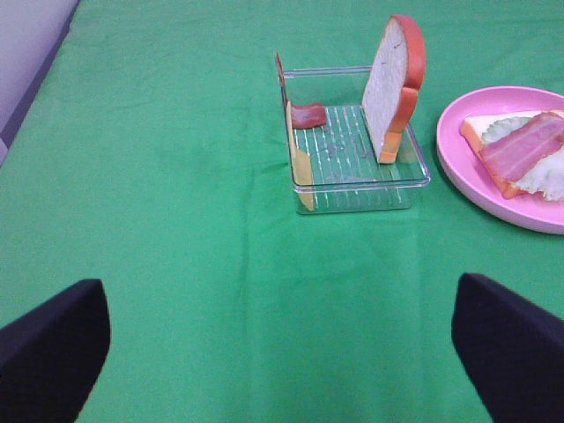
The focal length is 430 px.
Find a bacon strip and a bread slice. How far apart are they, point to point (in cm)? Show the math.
Bacon strip: pixel (512, 156), depth: about 45.7 cm
Bread slice: pixel (394, 83), depth: about 43.6 cm
Gap across the image: about 14.6 cm
Depth gap = 45.7 - 43.6 = 2.1 cm
Straight-line distance = sqrt(gap across the image^2 + depth gap^2) = sqrt(14.6^2 + 2.1^2) = 14.8 cm
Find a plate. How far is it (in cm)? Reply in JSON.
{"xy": [525, 211], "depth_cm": 44.0}
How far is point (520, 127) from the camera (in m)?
0.489
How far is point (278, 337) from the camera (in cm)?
36.4
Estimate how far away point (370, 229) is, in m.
0.434
